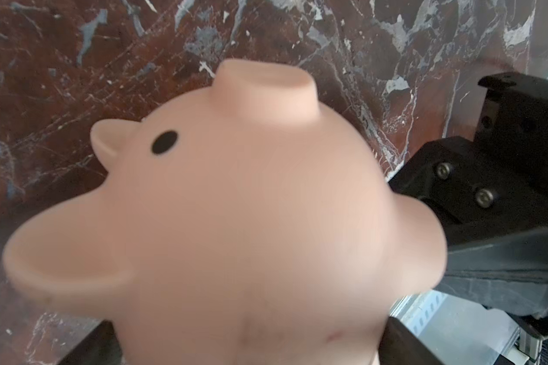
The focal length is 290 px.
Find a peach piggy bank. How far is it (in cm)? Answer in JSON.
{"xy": [246, 248], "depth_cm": 6.3}
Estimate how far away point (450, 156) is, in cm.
13.6
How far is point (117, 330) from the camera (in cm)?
7.5
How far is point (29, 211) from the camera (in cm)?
11.8
